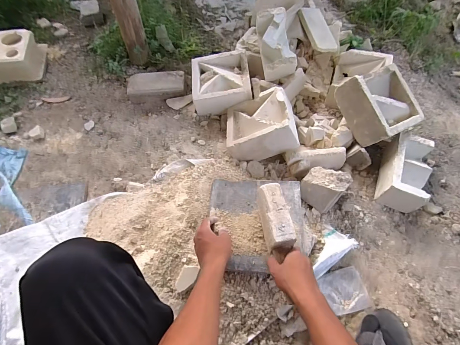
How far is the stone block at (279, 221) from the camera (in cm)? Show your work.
Endpoints: (270, 182), (284, 249)
True span ≈ 15.2 cm
Span in pixels = √((284 − 270)² + (249 − 182)²) = 68 px
Focal length ≈ 260 px
Depth = focal length × true span ÷ span in pixels = 260 × 15.2 ÷ 68 = 58.1 cm
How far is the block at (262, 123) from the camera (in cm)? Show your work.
Endpoints: (263, 91), (263, 159)
True span ≈ 22.2 cm
Span in pixels = 159 − 91 = 68 px
Depth = focal length × true span ÷ span in pixels = 260 × 22.2 ÷ 68 = 84.9 cm
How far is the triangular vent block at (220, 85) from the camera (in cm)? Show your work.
Endpoints: (221, 52), (221, 113)
True span ≈ 22.0 cm
Span in pixels = 113 − 52 = 61 px
Depth = focal length × true span ÷ span in pixels = 260 × 22.0 ÷ 61 = 93.8 cm
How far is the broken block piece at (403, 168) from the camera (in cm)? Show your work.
Endpoints: (403, 132), (403, 213)
True span ≈ 23.1 cm
Span in pixels = 213 − 132 = 81 px
Depth = focal length × true span ÷ span in pixels = 260 × 23.1 ÷ 81 = 74.1 cm
